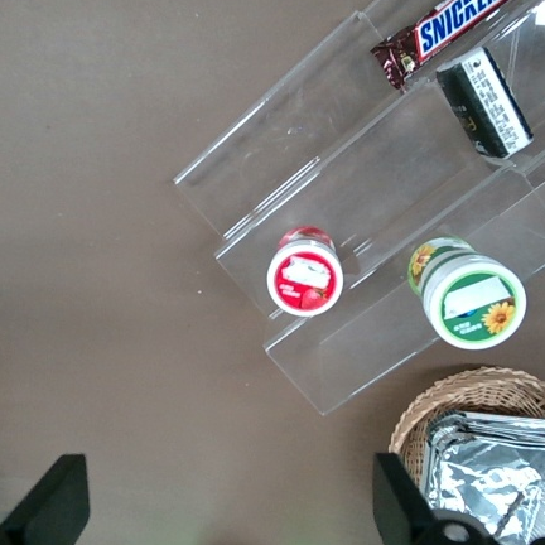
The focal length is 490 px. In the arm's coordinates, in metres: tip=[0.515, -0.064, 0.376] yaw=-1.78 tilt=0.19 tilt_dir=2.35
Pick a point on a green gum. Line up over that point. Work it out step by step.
Green gum: at (472, 294)
Going straight down, the gripper lands at: (280, 281)
Error right in the picture ≈ 0.115 m
Error up in the picture ≈ 0.010 m, after correcting for the viewing angle (in raw pixels, the point is below the landing spot)
Picture right, in the arm's axes = (cos(yaw), sin(yaw)) = (cos(-1.78), sin(-1.78)) = (-0.208, -0.978)
Picture up, in the arm's axes = (-sin(yaw), cos(yaw)) = (0.978, -0.208)
Move = error right · picture right + error up · picture up = 0.115 · (-0.208, -0.978) + 0.010 · (0.978, -0.208) = (-0.014, -0.115) m
New position = tip + move = (0.515, -0.064) + (-0.014, -0.115) = (0.501, -0.179) m
Length of the move = √((-0.014)² + (-0.115)²) = 0.116 m
Lined up before the move (within 0.02 m)? 0.116 ≥ 0.02, so no
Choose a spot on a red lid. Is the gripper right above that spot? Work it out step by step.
Red lid: at (303, 271)
Going straight down, the gripper lands at: (280, 281)
Error right in the picture ≈ 0.016 m
Error up in the picture ≈ 0.007 m
Picture right, in the arm's axes = (cos(yaw), sin(yaw)) = (cos(-1.78), sin(-1.78)) = (-0.208, -0.978)
Picture up, in the arm's axes = (-sin(yaw), cos(yaw)) = (0.978, -0.208)
Move = error right · picture right + error up · picture up = 0.016 · (-0.208, -0.978) + 0.007 · (0.978, -0.208) = (0.004, -0.017) m
New position = tip + move = (0.515, -0.064) + (0.004, -0.017) = (0.519, -0.081) m
Length of the move = √(0.004² + (-0.017)²) = 0.017 m
Lined up (within 0.02 m)? 0.017 < 0.02, so yes
